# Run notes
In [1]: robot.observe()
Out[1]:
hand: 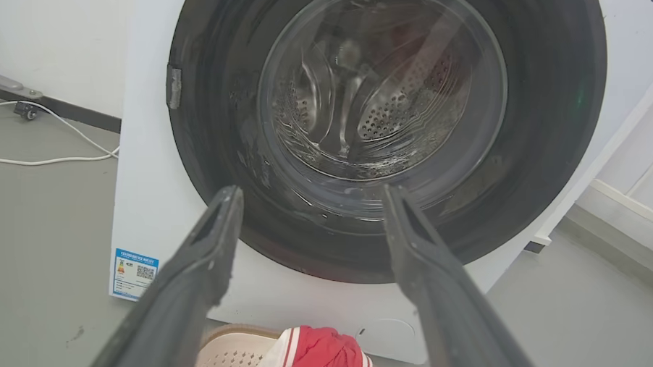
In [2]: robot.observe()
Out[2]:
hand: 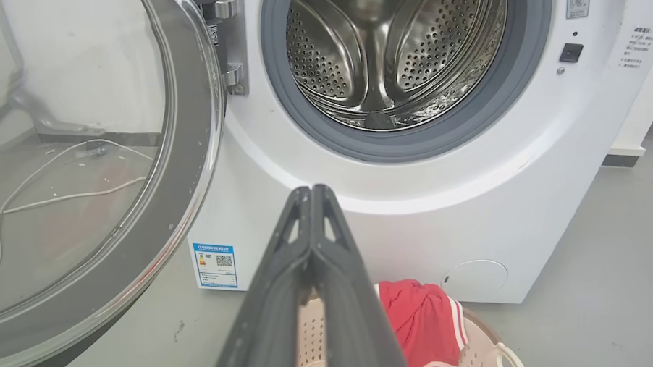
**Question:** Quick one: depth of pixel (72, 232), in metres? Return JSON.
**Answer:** {"answer_m": 0.287}

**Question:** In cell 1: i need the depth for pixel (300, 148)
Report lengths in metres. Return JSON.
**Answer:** {"answer_m": 0.512}

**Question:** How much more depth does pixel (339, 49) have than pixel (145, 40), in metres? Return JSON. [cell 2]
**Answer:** {"answer_m": 0.523}

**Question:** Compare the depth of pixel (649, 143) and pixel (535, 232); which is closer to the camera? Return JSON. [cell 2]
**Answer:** {"answer": "pixel (535, 232)"}

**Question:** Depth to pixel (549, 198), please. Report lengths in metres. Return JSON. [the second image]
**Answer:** {"answer_m": 0.533}

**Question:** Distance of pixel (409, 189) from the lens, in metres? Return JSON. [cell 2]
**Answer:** {"answer_m": 0.545}

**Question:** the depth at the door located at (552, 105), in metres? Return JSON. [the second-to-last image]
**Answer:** {"answer_m": 0.404}

